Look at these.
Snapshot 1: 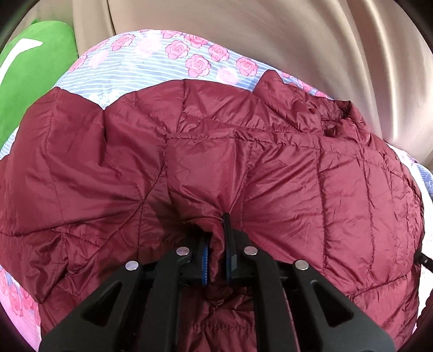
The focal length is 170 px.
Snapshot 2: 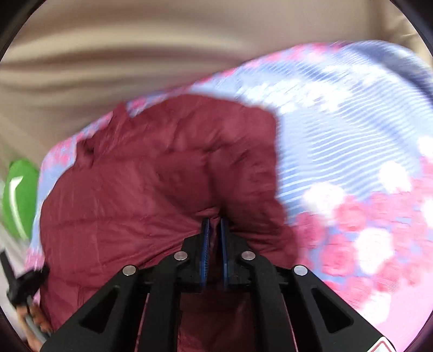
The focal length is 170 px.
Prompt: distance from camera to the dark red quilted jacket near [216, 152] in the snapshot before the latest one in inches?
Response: 5.1 in

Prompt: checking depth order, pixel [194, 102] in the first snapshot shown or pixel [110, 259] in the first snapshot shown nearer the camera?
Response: Pixel [110, 259] in the first snapshot shown

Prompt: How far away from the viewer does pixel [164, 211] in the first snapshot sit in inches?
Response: 4.7 in

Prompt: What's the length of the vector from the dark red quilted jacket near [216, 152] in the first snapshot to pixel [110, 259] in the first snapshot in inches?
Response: 4.7 in

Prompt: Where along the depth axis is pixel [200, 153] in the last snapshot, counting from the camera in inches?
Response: 5.7 in

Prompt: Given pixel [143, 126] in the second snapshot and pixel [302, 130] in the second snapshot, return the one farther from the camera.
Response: Pixel [143, 126] in the second snapshot

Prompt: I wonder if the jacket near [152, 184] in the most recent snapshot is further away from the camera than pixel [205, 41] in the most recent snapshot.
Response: No

